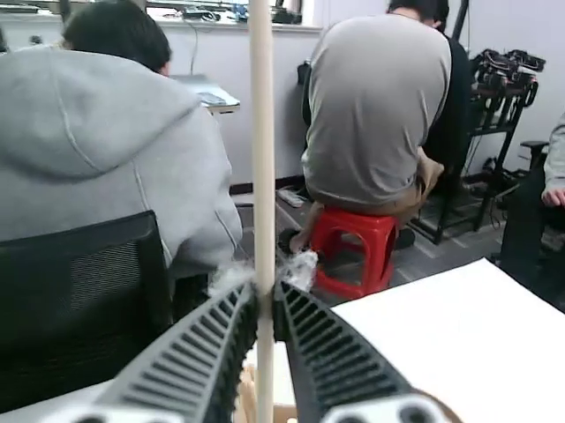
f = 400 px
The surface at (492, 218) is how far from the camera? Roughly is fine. 221 cm
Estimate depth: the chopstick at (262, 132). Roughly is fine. 12 cm
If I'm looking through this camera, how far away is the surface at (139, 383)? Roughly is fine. 8 cm
